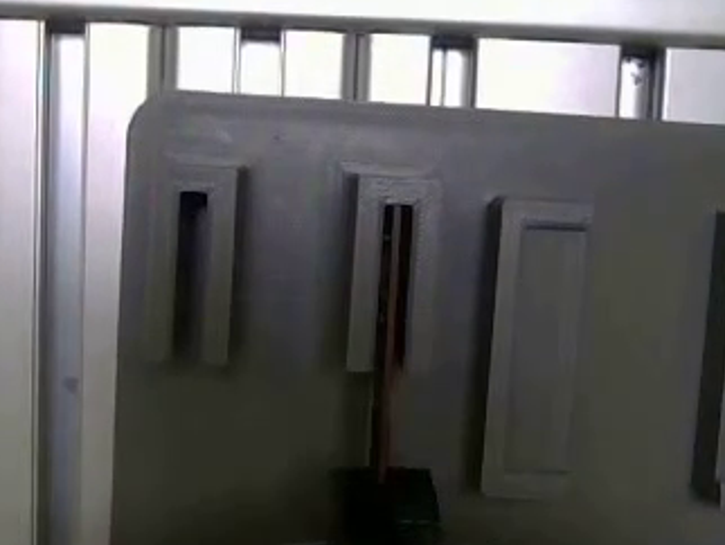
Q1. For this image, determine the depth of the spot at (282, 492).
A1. 0.180 m

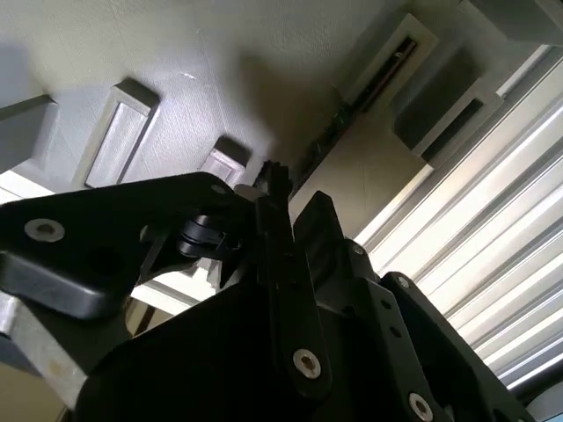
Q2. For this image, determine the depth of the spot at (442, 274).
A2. 0.212 m

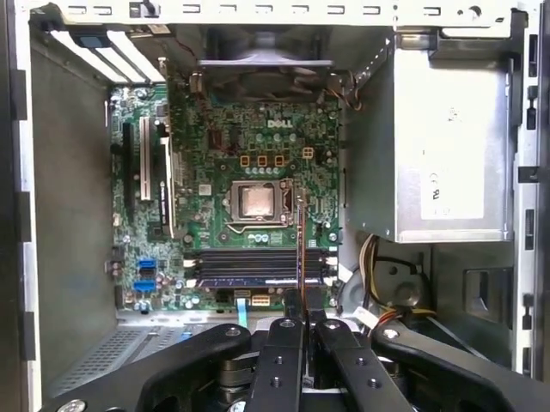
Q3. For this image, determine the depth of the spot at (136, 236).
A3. 0.368 m

